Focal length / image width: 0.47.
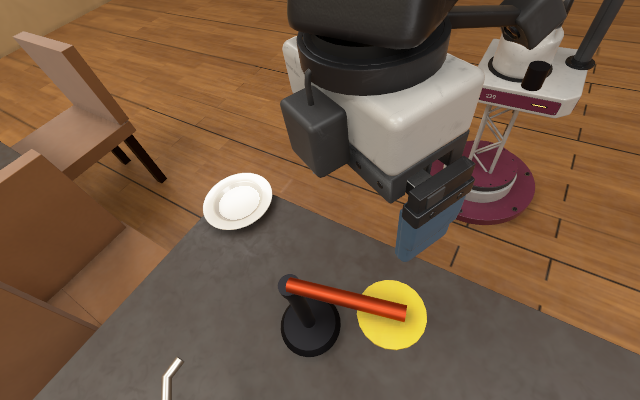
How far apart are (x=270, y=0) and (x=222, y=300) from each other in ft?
12.810

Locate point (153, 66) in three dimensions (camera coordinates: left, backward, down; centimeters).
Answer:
(162.3, -306.7, -130.1)

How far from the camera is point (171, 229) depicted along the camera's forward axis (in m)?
1.821

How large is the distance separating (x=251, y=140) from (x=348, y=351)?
71.28 inches

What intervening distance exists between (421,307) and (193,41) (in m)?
3.661

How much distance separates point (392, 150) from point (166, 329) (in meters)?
0.751

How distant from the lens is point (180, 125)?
2.422 meters

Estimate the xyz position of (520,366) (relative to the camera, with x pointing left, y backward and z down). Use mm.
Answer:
(-366, -574, 304)

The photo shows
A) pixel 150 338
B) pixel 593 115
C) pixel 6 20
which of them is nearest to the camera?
pixel 150 338

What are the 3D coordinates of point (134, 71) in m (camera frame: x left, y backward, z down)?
(1.803, -3.058, -1.249)

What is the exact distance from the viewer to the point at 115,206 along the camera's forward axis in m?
1.994

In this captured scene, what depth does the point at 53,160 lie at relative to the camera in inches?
62.60

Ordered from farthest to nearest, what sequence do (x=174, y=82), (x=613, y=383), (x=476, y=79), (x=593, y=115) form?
(x=174, y=82)
(x=593, y=115)
(x=613, y=383)
(x=476, y=79)

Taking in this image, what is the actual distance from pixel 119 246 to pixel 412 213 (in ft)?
4.384

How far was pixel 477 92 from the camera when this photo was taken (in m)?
0.139

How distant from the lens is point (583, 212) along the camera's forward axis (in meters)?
1.538

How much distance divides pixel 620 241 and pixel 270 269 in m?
1.627

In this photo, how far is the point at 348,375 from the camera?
0.603m

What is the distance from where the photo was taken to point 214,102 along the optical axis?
100.32 inches

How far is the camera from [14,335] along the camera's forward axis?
761mm

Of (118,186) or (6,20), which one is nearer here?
(118,186)

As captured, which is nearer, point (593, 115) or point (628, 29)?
point (593, 115)

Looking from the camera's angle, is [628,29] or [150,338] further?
[628,29]
